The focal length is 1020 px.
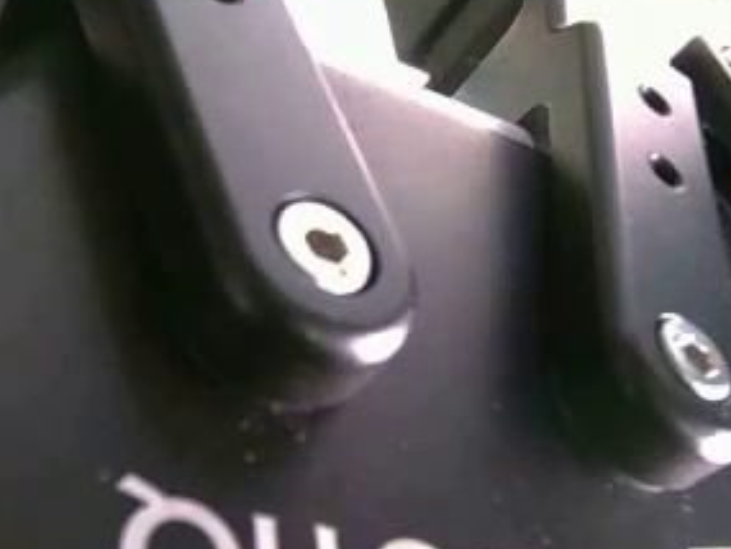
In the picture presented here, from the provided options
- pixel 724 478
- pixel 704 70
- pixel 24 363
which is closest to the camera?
pixel 24 363

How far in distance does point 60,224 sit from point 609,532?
5.2 cm

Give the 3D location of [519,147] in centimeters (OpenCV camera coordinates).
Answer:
(1.6, -1.4, 11.3)

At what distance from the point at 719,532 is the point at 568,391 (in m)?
0.02

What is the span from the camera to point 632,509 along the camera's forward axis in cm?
8.9

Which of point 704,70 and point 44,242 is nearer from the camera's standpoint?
point 44,242

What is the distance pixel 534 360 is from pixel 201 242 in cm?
3.6

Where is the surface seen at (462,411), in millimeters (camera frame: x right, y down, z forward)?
(8, 11, 85)

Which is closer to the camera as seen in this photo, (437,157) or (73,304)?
(73,304)

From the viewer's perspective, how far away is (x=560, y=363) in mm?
95

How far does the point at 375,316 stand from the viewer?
0.07 meters

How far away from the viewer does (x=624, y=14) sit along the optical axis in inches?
5.26

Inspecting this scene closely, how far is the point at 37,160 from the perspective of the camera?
78mm

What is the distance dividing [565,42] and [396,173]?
0.04 meters

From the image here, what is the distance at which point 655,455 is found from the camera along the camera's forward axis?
0.09 m

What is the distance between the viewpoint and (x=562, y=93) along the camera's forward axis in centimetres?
12.1

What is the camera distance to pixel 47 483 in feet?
0.21

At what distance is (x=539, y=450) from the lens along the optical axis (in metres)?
0.09

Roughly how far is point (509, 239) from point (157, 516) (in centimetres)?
5.0

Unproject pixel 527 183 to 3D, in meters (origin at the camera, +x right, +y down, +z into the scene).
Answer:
(0.017, -0.010, 0.110)

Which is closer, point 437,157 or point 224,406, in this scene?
point 224,406

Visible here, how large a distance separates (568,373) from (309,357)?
32 millimetres

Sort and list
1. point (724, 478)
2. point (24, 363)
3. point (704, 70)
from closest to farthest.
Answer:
point (24, 363) < point (724, 478) < point (704, 70)
